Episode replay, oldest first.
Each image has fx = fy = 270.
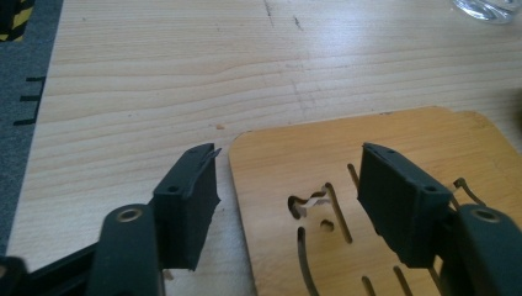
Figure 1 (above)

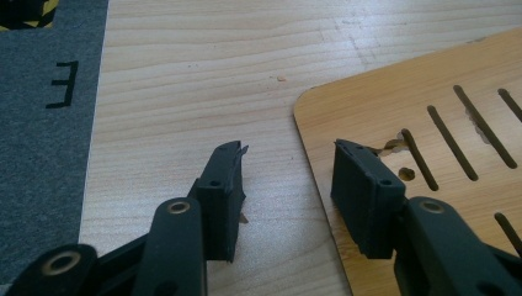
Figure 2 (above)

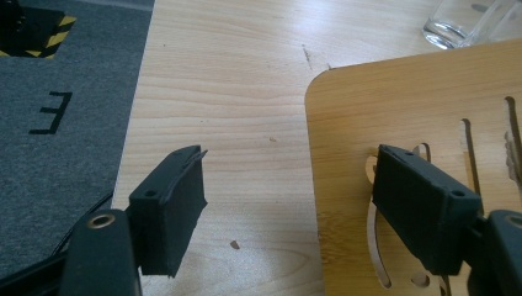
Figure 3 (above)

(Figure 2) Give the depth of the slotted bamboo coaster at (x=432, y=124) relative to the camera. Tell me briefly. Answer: Roughly 99 mm from the viewpoint.
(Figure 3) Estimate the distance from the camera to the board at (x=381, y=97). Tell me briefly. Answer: Approximately 105 mm.
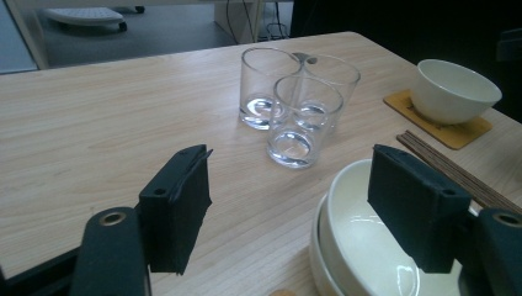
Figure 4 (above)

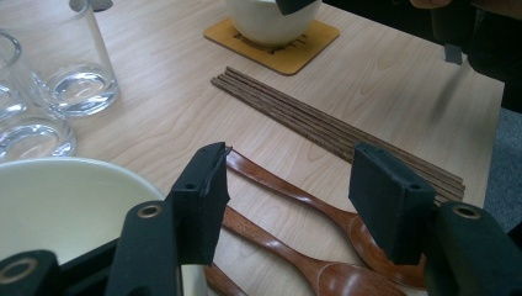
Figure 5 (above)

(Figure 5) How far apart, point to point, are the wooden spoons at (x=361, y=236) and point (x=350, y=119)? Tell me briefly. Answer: Close to 124 mm.
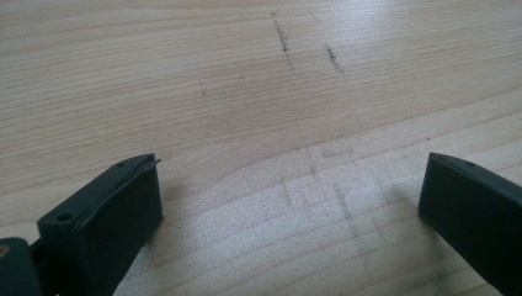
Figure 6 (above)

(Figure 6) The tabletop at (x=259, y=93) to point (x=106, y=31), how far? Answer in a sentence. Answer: It comes to 90 mm.
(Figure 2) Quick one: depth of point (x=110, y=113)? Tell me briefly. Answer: 129 mm or so.
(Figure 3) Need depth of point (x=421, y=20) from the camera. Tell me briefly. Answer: 399 mm.
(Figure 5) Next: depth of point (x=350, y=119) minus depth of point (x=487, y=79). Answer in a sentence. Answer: I'd say -62 mm.
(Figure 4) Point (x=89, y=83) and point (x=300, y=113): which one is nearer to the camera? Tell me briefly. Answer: point (x=300, y=113)
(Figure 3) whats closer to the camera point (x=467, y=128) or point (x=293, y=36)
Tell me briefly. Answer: Looks like point (x=467, y=128).
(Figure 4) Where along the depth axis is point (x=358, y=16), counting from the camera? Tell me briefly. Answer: 1234 mm.
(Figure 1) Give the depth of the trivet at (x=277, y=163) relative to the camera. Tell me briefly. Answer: About 137 mm from the camera.
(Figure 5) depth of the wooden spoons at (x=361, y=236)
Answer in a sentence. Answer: The wooden spoons at (x=361, y=236) sit about 184 mm away.
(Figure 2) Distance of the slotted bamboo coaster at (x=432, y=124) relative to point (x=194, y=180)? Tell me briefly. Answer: Just about 98 mm.
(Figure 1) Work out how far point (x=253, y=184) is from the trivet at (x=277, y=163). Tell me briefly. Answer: Best guess: 17 mm.
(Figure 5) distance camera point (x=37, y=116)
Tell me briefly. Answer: Around 215 mm.
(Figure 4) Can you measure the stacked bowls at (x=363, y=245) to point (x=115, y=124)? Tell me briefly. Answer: approx 302 mm
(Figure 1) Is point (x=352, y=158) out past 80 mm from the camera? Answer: Yes
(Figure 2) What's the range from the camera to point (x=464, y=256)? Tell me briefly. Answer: 51 mm or so.
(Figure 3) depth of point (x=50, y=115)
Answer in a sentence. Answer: Point (x=50, y=115) sits about 933 mm away.
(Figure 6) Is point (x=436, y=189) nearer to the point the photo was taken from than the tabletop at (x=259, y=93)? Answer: Yes
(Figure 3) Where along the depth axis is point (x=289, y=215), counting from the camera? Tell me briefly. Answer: About 155 mm.
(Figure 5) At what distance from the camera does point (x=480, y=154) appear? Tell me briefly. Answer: Somewhere near 248 mm.
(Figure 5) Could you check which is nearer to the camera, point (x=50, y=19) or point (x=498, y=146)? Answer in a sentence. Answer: Point (x=50, y=19) sits closer.
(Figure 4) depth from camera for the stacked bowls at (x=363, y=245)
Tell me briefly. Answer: Approximately 217 mm.
